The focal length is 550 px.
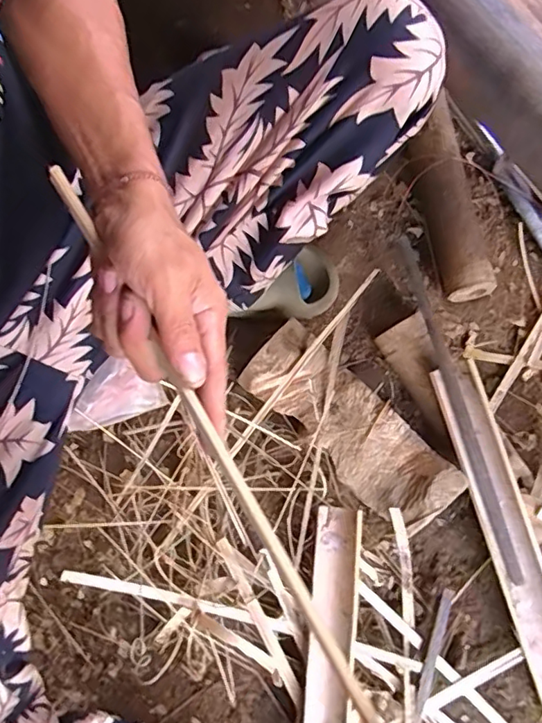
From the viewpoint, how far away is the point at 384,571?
69.0 centimetres

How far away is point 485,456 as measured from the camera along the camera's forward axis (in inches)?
25.87

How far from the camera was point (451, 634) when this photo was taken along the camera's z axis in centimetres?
68.1

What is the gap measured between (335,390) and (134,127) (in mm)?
419

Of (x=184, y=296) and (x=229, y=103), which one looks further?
(x=229, y=103)

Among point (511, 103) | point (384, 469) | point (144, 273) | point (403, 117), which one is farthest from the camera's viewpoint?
point (384, 469)

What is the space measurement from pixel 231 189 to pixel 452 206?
0.405 meters

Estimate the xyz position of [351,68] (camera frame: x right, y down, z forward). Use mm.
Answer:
(54, -196, 366)

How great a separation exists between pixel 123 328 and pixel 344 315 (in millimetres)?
412

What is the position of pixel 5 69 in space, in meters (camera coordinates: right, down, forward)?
(-0.163, -0.179, 0.337)

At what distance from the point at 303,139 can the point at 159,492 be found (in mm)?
466

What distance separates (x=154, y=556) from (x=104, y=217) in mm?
484

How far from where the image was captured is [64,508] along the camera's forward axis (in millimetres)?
699

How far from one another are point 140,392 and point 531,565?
0.505 meters

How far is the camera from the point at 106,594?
68.8 centimetres

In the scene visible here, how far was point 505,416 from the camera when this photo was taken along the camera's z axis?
2.381 feet

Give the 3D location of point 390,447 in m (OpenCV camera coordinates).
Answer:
(0.146, 0.104, 0.667)

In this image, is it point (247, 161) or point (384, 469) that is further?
point (384, 469)

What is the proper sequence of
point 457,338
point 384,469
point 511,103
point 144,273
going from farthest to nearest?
point 457,338, point 384,469, point 511,103, point 144,273

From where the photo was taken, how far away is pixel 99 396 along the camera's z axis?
0.610 meters

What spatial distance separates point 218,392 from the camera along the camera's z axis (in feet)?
1.032

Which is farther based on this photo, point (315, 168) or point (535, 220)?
point (535, 220)

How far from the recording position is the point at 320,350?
2.255ft
